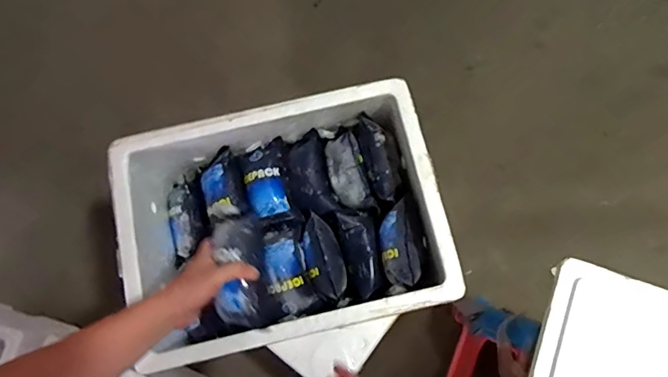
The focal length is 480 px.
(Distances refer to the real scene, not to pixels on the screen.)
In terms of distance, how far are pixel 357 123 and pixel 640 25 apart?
1.172 metres

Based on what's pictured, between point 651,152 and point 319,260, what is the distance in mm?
1159

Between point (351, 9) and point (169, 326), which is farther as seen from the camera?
point (351, 9)

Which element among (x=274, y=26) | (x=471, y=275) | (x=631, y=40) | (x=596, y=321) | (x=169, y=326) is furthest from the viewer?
(x=274, y=26)

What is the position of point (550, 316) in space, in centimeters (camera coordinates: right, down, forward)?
(34.5, 20.4, 76.4)

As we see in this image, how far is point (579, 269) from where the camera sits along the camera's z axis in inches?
30.72

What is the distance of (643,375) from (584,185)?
0.772 meters

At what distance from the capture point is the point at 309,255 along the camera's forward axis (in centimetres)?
81.7

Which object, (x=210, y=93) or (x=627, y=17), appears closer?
(x=627, y=17)

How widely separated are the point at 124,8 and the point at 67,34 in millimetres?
221

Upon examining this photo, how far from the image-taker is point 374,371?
1320mm

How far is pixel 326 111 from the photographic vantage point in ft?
2.673

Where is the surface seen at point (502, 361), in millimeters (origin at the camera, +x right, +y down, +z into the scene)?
(329, 337, 936)

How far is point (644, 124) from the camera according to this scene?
142.9 centimetres

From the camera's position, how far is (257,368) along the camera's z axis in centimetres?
127.2

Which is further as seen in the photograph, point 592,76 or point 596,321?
point 592,76

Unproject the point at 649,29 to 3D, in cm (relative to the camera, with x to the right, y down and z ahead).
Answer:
(98.1, -49.5, 149.2)

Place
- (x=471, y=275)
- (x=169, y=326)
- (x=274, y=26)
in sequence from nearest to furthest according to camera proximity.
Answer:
1. (x=169, y=326)
2. (x=471, y=275)
3. (x=274, y=26)

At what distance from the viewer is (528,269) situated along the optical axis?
134.8cm

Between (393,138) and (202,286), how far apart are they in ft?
1.473

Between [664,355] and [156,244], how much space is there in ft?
2.756

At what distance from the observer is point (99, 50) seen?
1791 mm

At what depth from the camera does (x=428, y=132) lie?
1.542 m
